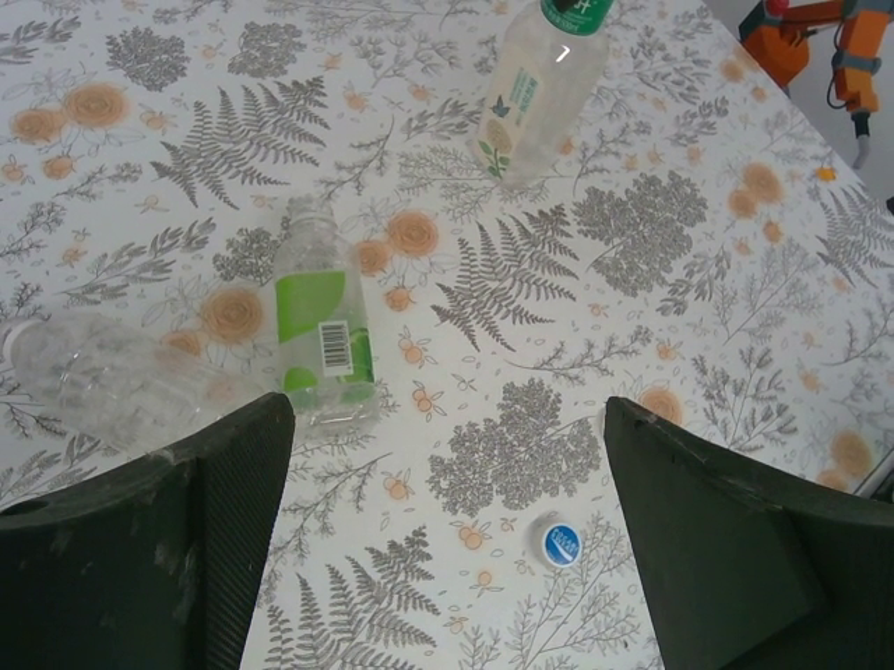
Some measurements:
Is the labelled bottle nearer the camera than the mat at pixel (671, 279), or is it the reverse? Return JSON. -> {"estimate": "labelled bottle"}
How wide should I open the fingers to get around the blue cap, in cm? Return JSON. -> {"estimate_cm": 2.8}
